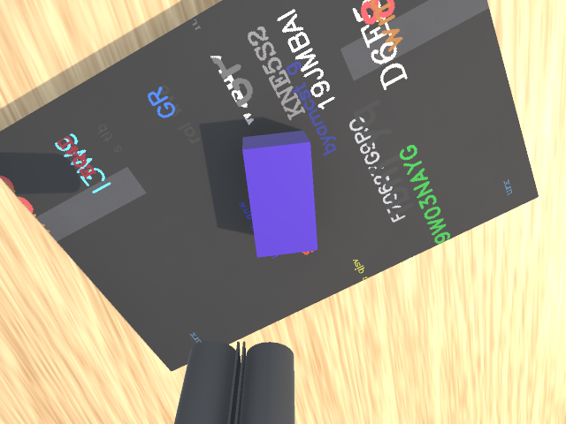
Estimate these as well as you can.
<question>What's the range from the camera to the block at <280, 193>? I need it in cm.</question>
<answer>Somewhere near 17.9 cm.</answer>
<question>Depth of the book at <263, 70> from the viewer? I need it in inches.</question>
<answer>Approximately 7.1 in.</answer>
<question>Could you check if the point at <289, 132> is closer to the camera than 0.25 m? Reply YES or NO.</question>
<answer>YES</answer>
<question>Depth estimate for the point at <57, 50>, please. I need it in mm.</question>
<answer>The depth is 182 mm.</answer>
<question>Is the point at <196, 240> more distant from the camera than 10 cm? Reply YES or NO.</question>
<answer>YES</answer>
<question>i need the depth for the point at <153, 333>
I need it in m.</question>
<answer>It's about 0.232 m away.</answer>
